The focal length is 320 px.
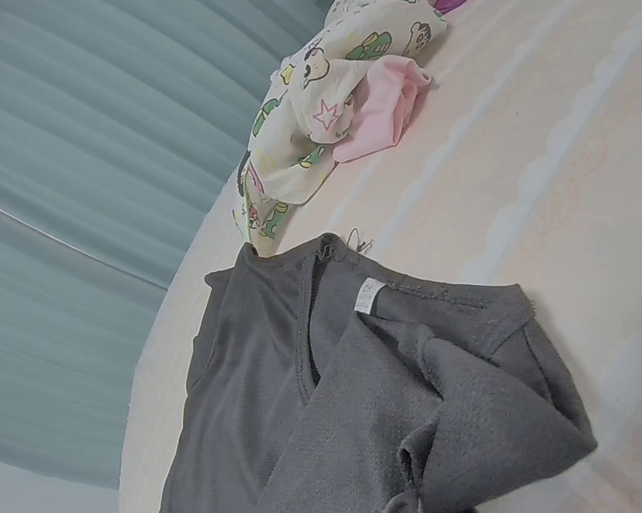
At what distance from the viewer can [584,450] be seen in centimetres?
5.6

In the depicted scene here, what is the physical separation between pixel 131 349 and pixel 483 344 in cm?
206.7

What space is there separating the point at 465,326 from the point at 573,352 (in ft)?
0.14

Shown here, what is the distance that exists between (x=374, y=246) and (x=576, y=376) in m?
0.14

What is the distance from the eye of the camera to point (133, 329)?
5.609ft

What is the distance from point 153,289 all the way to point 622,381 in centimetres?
188.5

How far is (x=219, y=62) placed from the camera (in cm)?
142.0

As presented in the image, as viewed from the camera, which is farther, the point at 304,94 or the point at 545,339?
the point at 304,94

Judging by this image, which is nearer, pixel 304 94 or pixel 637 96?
pixel 637 96

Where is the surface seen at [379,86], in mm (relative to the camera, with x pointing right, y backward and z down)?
(41, -253, -141)

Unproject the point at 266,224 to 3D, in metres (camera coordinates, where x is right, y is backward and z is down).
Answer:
(-0.059, -0.357, -0.034)

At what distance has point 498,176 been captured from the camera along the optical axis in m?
0.14

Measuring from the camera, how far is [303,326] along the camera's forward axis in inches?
7.80

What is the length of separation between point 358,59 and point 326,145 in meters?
0.09

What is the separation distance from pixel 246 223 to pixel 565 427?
0.31 metres

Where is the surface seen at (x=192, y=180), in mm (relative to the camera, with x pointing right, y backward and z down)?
(-614, -1556, -367)

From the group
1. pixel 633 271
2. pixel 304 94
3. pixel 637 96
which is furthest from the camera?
pixel 304 94

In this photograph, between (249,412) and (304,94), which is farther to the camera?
(304,94)

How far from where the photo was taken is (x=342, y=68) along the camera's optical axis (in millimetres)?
258

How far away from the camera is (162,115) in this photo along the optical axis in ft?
4.66

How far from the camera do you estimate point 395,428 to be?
0.10m

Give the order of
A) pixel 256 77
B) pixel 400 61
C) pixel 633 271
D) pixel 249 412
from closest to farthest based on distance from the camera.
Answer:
pixel 633 271 < pixel 249 412 < pixel 400 61 < pixel 256 77

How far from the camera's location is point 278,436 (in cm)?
18.3
